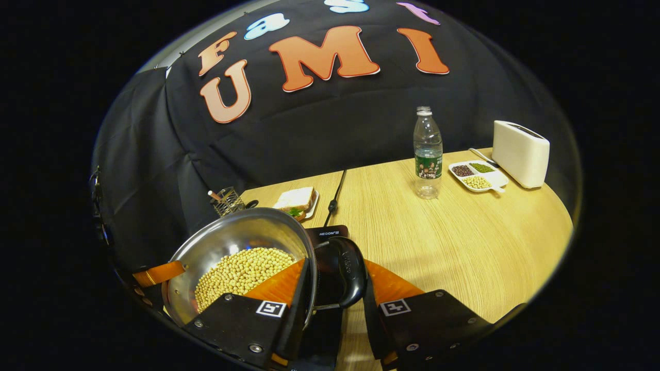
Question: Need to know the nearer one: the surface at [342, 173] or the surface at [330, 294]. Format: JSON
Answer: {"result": "surface at [330, 294]"}

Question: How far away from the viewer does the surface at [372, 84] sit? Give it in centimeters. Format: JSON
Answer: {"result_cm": 44.3}

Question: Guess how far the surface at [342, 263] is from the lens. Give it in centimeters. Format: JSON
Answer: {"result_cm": 11.4}

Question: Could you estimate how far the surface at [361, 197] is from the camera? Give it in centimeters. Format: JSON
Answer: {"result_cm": 40.6}

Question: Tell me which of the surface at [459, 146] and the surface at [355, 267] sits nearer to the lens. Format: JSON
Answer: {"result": "surface at [355, 267]"}

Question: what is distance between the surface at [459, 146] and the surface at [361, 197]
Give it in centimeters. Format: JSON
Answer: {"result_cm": 52.8}

